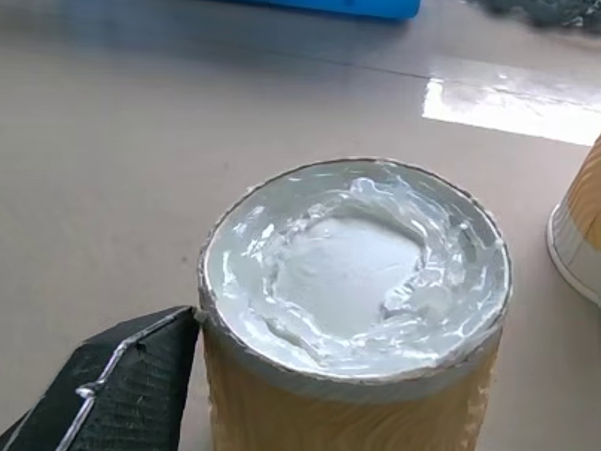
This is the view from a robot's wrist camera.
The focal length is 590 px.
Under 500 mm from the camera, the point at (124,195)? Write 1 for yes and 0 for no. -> 1
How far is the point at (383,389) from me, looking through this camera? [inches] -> about 3.6 in
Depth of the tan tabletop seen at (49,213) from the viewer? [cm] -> about 22.6 cm
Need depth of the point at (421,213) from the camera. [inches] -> about 4.1 in
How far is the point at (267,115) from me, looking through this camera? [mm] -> about 271 mm
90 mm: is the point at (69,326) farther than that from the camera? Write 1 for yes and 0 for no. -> 1
